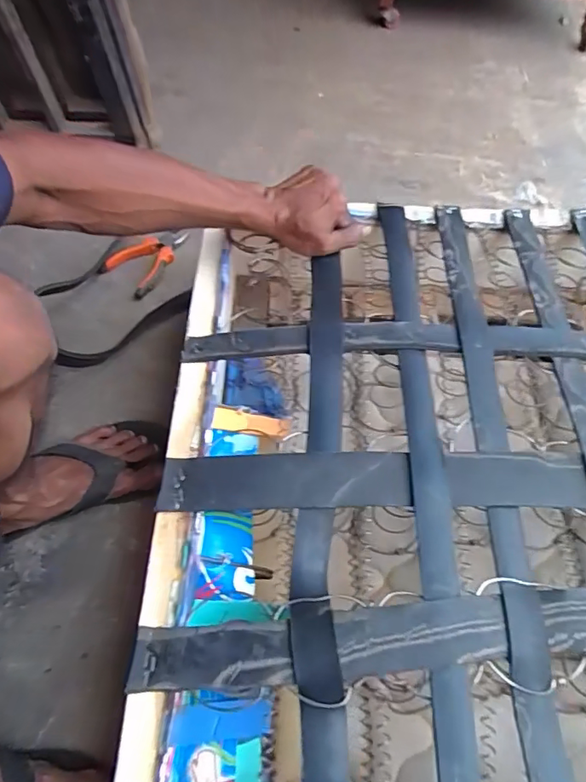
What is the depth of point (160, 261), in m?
0.848
